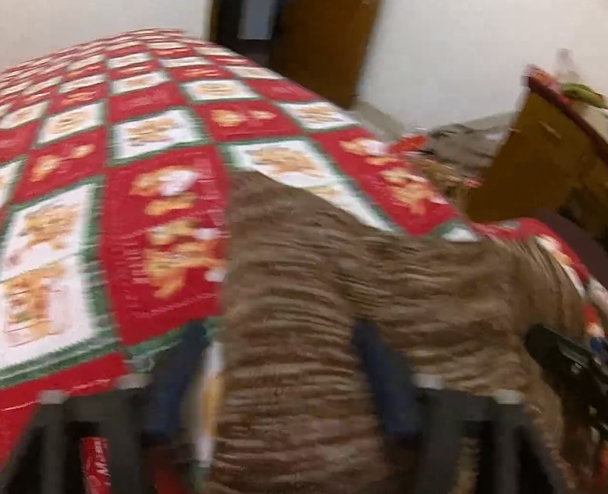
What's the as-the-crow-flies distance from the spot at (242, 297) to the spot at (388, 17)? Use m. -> Between the spot at (242, 297) and the spot at (388, 17), the distance is 2.190 m.
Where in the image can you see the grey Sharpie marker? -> I can't spot any grey Sharpie marker.
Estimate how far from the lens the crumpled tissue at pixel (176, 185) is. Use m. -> I can't see the crumpled tissue here.
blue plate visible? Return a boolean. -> false
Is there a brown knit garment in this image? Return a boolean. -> true
